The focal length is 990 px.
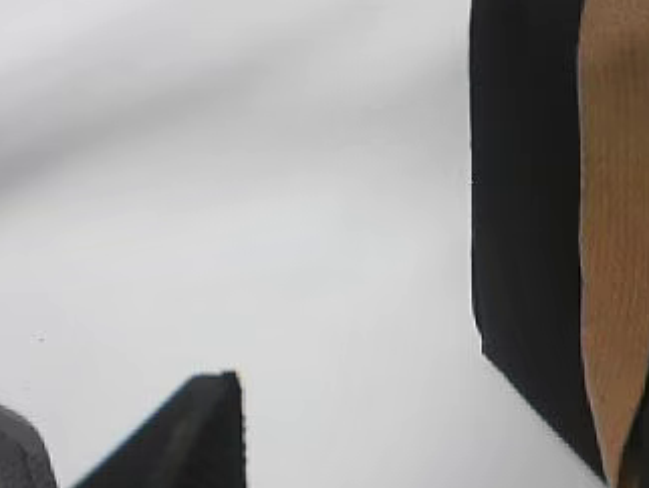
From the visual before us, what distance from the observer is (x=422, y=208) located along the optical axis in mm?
458

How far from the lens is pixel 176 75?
57.3cm

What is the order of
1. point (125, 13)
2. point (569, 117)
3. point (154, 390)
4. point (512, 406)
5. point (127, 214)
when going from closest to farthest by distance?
point (569, 117), point (512, 406), point (154, 390), point (127, 214), point (125, 13)

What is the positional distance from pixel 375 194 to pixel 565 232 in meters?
0.188

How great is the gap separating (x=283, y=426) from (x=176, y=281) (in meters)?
0.103

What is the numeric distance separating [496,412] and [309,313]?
0.333 ft

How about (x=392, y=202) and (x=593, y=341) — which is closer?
(x=593, y=341)

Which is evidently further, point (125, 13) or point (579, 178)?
point (125, 13)

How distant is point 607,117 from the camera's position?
0.258 m

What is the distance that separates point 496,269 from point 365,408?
0.314 ft

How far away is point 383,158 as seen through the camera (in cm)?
48.6

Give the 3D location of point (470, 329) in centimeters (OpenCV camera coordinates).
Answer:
(6.1, 3.6, 40.9)

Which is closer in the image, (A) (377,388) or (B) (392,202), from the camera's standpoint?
(A) (377,388)

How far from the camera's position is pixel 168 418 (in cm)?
10.6

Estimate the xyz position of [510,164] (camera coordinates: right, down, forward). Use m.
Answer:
(0.058, -0.025, 0.303)

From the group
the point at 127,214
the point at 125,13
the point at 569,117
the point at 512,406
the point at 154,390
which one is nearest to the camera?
the point at 569,117

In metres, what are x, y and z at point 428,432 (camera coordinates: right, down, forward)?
(0.041, 0.074, 0.388)

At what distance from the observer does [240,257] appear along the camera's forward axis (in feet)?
1.564

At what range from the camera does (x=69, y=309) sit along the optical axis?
49.1 cm

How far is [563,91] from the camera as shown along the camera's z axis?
0.266 meters

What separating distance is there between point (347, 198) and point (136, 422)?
0.139 meters

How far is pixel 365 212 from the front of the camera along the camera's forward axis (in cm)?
46.8

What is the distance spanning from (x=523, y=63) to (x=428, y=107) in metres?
0.222
